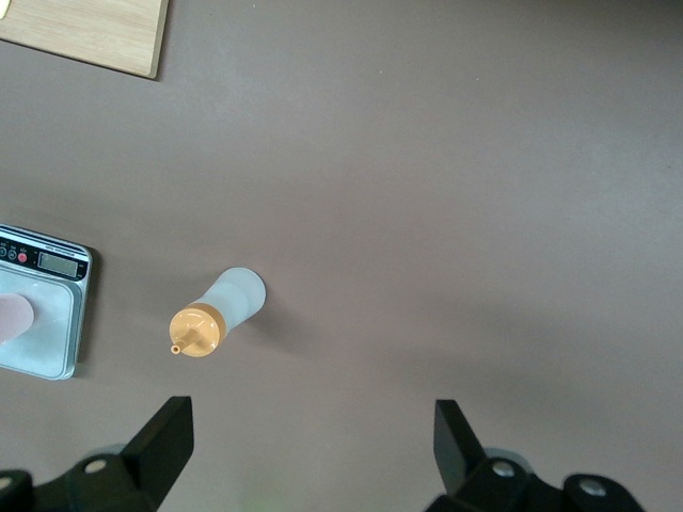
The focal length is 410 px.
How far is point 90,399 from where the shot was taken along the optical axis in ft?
2.042

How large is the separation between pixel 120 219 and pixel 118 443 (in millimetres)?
350

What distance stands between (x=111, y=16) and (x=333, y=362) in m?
0.532

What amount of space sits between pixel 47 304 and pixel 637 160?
79.3 centimetres

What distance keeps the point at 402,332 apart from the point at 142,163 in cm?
42.0

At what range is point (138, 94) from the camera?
20.98 inches

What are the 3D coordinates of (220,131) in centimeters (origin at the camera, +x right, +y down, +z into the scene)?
(-16.1, -16.4, 53.5)

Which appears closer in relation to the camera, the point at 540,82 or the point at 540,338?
the point at 540,82

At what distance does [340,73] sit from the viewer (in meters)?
0.513

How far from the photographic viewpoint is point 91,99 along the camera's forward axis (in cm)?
53.8

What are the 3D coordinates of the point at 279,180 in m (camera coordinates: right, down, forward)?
(-0.085, -0.101, 0.542)

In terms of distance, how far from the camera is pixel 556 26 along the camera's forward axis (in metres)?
0.487

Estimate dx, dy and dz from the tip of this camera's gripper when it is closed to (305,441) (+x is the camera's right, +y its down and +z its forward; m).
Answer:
(-0.046, 0.213, 0.448)

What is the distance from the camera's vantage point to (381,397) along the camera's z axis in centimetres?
59.1

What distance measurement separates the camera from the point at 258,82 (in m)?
0.521

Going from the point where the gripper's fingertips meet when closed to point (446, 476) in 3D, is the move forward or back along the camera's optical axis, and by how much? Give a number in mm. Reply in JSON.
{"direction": "back", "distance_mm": 33}

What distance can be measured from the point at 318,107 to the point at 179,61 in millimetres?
187

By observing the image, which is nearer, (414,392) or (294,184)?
(294,184)

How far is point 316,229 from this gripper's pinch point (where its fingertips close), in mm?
400

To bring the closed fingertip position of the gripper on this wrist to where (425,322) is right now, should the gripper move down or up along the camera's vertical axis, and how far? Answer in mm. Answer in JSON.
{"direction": "down", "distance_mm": 29}

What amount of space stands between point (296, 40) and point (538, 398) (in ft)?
1.895

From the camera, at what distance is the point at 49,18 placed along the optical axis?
512mm

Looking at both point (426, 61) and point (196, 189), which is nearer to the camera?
point (426, 61)

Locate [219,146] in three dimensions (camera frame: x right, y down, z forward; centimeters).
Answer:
(-16.3, -14.6, 53.9)

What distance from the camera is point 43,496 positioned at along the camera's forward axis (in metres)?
0.101
